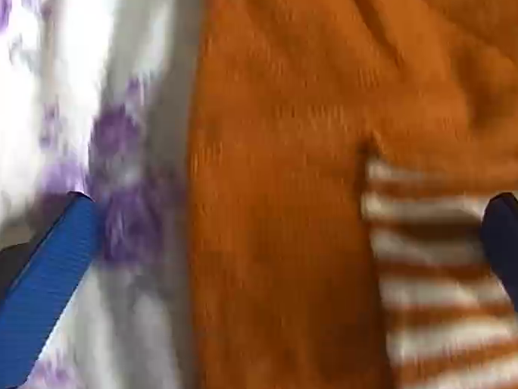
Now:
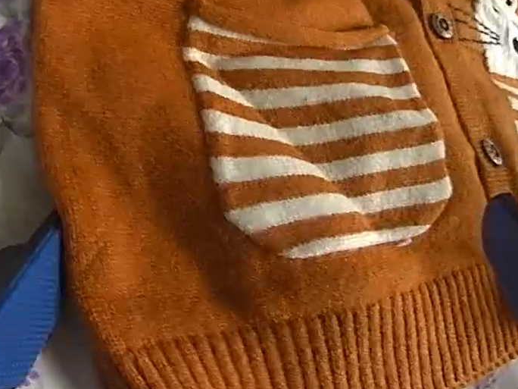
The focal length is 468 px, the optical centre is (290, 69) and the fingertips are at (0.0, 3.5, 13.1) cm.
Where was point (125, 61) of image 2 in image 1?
[294, 233]
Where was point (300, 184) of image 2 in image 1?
[481, 347]
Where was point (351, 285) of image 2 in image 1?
out of view
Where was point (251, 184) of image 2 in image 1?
[427, 353]
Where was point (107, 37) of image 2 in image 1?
[273, 204]
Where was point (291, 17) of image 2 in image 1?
[483, 144]
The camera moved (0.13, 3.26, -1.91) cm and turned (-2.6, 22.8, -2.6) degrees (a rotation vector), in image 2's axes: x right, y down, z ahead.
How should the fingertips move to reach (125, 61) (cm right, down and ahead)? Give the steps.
Same point in image 1: (294, 233)
Lens distortion: small
With the camera's turn undone = (294, 233) rotated by (2.6, -22.8, 2.6) degrees = (92, 217)
Shift in y = 217 − 61 = 156 px
Pixels from centre = 217 − 69 = 148 px
Depth = (focal length × move down − pixels from centre × move ahead) / shift = (468 × 3.26 − 148 × (-1.91)) / 156 = (1525.68 − (-282.68)) / 156 = 1808.36 / 156 = 11.6 cm
Right of the camera ≈ -4.3 cm
Down from the camera ≈ -0.2 cm
From the fingertips = (right, down, depth) − fingertips = (-4.3, -0.2, 11.6) − (0.0, 3.5, 13.1) = (-4.3, -3.7, -1.5) cm
Would the fingertips close on that exact spot? no
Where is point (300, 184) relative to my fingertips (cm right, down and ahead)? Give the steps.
Same point in image 1: (481, 347)
Lens distortion: too large to triangulate
Depth by eye ≈ 12.2 cm
Right of the camera = (x − centre x) × depth / focal length = (300 − 290) × 12.2 / 468 = 0.3 cm
Down from the camera = (y − centre y) × depth / focal length = (184 − 69) × 12.2 / 468 = 3.0 cm
From the fingertips = (right, down, depth) − fingertips = (0.3, 3.0, 12.2) − (0.0, 3.5, 13.1) = (0.3, -0.5, -0.9) cm
Would the fingertips close on that exact spot? yes
